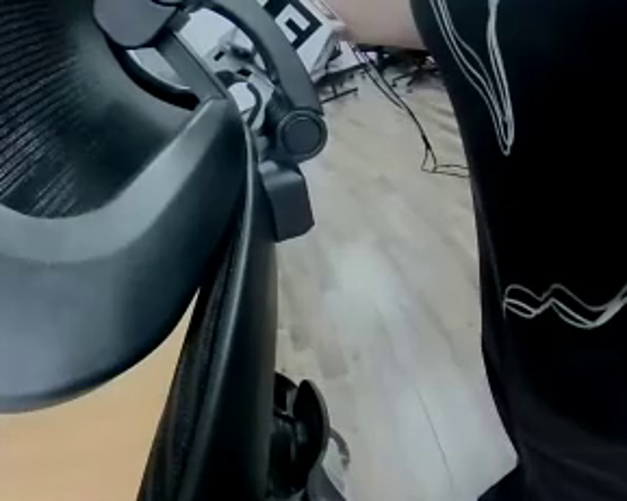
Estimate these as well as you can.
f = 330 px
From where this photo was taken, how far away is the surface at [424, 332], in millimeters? Looks like 1336 millimeters.
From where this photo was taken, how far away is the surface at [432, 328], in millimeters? Looks like 1343 millimeters.
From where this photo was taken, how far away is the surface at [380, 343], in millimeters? Looks like 1344 millimeters.
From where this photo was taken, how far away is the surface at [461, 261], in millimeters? Looks like 1597 millimeters.
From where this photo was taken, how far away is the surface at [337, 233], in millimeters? Looks like 2033 millimeters.
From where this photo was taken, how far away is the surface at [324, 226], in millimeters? Looks like 2124 millimeters.
